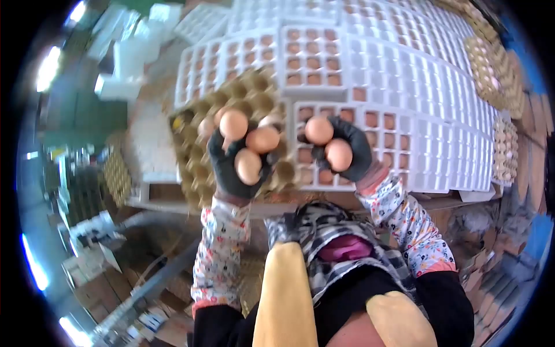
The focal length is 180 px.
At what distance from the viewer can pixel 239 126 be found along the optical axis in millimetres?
228

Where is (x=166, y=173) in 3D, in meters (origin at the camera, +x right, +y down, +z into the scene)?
(-0.515, -0.012, 0.610)

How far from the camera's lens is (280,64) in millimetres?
443

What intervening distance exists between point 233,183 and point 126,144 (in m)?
0.83

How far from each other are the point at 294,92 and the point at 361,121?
203mm

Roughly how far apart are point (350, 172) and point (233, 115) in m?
0.20

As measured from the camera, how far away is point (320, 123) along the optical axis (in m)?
0.25

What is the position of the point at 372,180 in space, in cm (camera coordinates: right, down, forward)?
(13.1, 0.7, 26.4)

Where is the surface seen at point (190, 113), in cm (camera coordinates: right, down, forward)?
(-24.2, -15.1, 36.1)

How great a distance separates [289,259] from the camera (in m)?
0.23

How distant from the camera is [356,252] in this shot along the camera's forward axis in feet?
0.81

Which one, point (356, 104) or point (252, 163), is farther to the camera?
point (356, 104)

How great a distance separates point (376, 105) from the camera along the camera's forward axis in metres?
0.44

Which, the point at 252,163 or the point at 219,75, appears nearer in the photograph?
the point at 252,163

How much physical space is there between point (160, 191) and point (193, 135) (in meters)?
0.68

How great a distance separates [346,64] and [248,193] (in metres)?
0.45

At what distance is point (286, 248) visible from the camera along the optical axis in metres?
0.25

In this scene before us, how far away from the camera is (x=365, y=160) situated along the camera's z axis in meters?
0.25

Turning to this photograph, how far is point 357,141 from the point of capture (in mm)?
250

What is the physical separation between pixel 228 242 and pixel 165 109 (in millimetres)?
621
